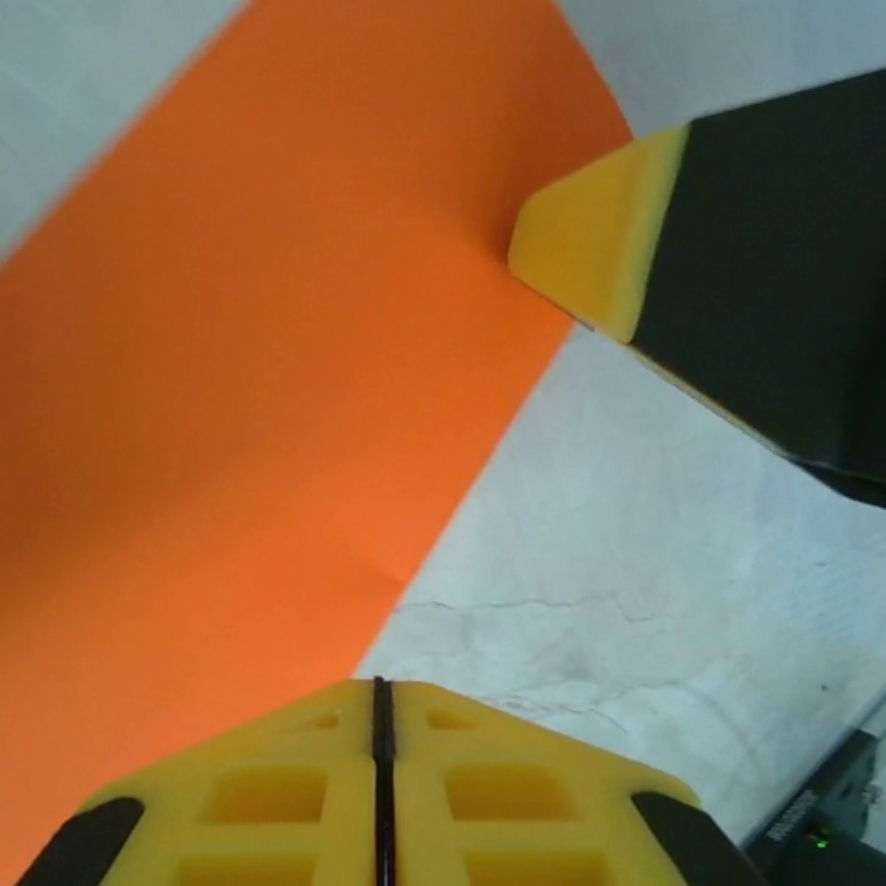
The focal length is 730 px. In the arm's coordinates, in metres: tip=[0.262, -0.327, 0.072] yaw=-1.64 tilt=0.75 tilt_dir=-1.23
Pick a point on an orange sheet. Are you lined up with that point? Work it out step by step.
Orange sheet: pixel (135, 512)
Where the gripper would land if it went straight down: (193, 600)
Offset right in the image ~ -0.009 m
Offset up in the image ~ 0.018 m
Image right, in the arm's axes = (cos(yaw), sin(yaw)) = (cos(-1.64), sin(-1.64)) = (-0.069, -0.998)
Image up, in the arm's axes = (-sin(yaw), cos(yaw)) = (0.998, -0.069)
Move = offset right * image right + offset up * image up = -0.009 * (-0.069, -0.998) + 0.018 * (0.998, -0.069) = (0.019, 0.008) m
New position = tip + move = (0.262, -0.327) + (0.019, 0.008) = (0.281, -0.319) m
Length of the move = sqrt(0.019**2 + 0.008**2) = 0.021 m
Lined up (within 0.02 m)? 0.021 >= 0.02, so no
